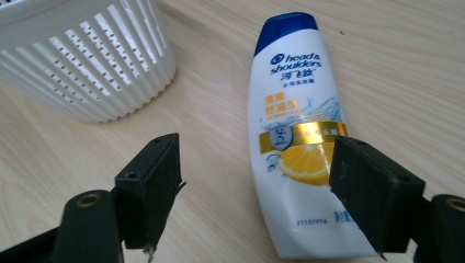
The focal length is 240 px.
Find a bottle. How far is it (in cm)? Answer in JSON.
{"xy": [296, 117], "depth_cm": 13.8}
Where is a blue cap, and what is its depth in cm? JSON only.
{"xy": [283, 24], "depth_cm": 17.5}
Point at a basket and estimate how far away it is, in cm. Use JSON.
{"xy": [88, 56], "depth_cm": 13.6}
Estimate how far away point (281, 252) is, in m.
0.124
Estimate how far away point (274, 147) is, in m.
0.136
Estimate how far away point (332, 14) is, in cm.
22.2
